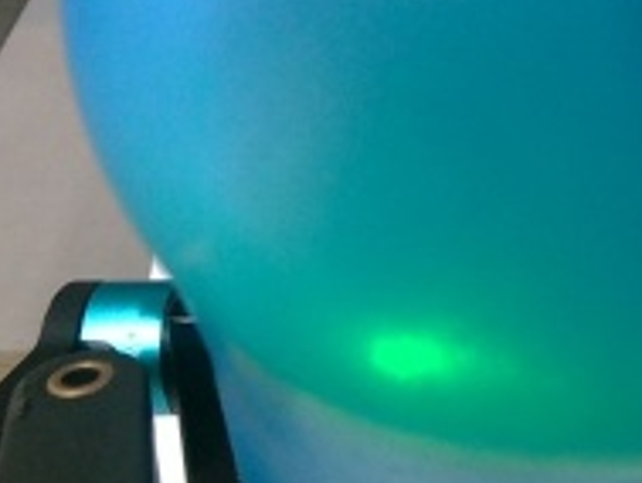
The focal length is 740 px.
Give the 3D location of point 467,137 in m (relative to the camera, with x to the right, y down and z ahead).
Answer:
(0.010, -0.007, 0.050)

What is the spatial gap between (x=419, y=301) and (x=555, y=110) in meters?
0.02

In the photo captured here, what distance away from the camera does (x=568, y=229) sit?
5.1cm

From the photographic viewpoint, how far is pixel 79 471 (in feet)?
0.23

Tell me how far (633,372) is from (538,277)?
0.01 m

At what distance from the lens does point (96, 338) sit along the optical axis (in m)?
0.09

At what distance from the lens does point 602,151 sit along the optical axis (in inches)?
1.92

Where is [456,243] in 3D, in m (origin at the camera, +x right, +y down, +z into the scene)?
(0.010, 0.000, 0.052)

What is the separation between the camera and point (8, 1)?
1.56m

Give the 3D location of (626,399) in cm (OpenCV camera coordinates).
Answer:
(2.3, 1.2, 5.4)

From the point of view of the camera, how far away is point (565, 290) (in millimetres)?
52

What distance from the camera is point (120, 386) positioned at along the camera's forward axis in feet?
0.26

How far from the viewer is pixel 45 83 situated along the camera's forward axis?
1.39m

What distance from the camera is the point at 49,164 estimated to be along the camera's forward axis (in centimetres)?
125.7
